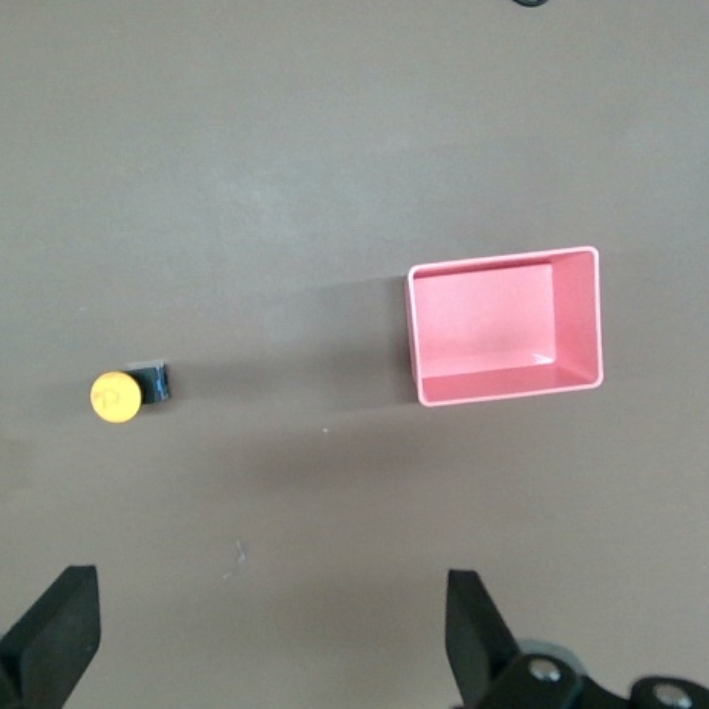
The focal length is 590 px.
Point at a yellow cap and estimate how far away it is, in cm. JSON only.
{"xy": [115, 397], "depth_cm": 44.9}
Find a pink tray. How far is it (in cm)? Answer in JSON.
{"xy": [506, 325], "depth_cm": 51.9}
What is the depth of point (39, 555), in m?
0.55
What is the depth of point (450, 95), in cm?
48.9
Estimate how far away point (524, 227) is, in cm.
50.7
